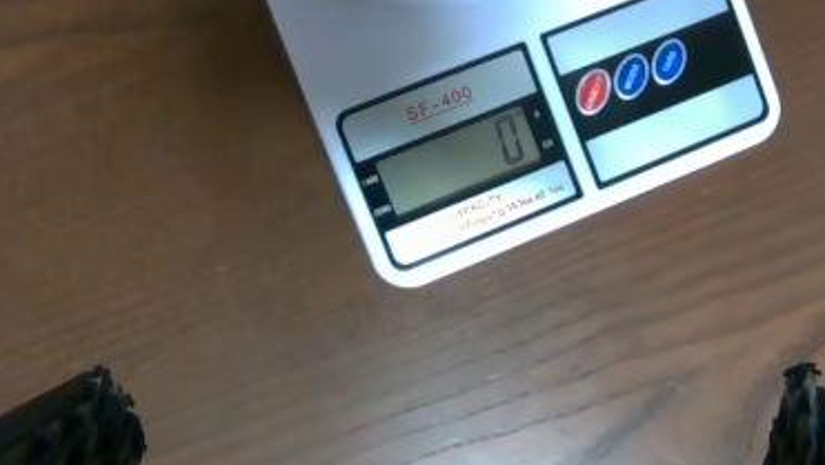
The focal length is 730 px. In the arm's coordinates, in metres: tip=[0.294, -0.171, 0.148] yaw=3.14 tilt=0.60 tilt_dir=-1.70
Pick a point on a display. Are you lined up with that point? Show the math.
Display: at (485, 150)
Going straight down, the gripper lands at: (416, 328)
Error right in the picture ≈ 0.021 m
Error up in the picture ≈ 0.059 m
Picture right, in the arm's axes = (cos(yaw), sin(yaw)) = (cos(3.14), sin(3.14)) = (-1.000, 0.002)
Picture up, in the arm's axes = (-sin(yaw), cos(yaw)) = (-0.002, -1.000)
Move = error right × picture right + error up × picture up = 0.021 × (-1.000, 0.002) + 0.059 × (-0.002, -1.000) = (-0.021, -0.059) m
Goal = tip + move = (0.294, -0.171) + (-0.021, -0.059) = (0.273, -0.230) m
Length of the move = √((-0.021)² + (-0.059)²) = 0.063 m
Lined up (within 0.02 m)? 0.063 ≥ 0.02, so no
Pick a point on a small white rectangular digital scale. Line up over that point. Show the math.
Small white rectangular digital scale: at (521, 99)
Going straight down, the gripper lands at: (416, 328)
Error right in the picture ≈ 0.033 m
Error up in the picture ≈ 0.076 m
Picture right, in the arm's axes = (cos(yaw), sin(yaw)) = (cos(3.14), sin(3.14)) = (-1.000, 0.002)
Picture up, in the arm's axes = (-sin(yaw), cos(yaw)) = (-0.002, -1.000)
Move = error right × picture right + error up × picture up = 0.033 × (-1.000, 0.002) + 0.076 × (-0.002, -1.000) = (-0.033, -0.076) m
Goal = tip + move = (0.294, -0.171) + (-0.033, -0.076) = (0.261, -0.247) m
Length of the move = √((-0.033)² + (-0.076)²) = 0.083 m
Lined up already (within 0.02 m)? 0.083 ≥ 0.02, so no
